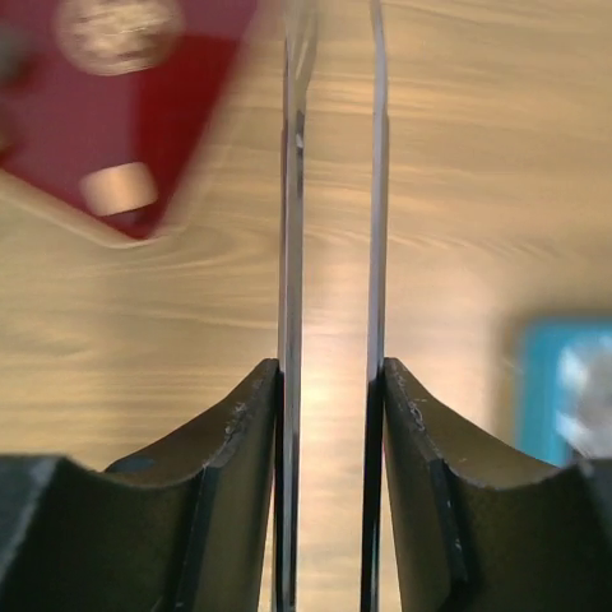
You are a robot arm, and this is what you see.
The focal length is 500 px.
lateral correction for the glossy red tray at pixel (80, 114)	left: 6 inches
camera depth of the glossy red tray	12 inches
